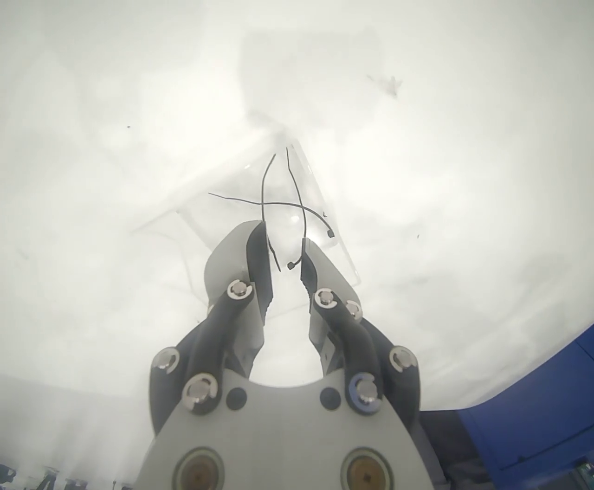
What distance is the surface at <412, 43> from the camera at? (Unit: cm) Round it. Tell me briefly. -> Approximately 11 cm.
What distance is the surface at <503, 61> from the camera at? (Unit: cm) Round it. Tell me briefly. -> Approximately 11 cm.
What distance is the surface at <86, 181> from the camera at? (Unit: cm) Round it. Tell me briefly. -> Approximately 13 cm.
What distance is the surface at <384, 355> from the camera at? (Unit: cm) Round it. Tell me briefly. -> Approximately 7 cm.
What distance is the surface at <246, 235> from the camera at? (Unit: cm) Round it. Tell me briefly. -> Approximately 11 cm.
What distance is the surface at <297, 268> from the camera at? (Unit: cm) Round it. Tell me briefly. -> Approximately 18 cm.
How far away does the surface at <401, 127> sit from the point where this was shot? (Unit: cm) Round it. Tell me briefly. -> It's 13 cm away.
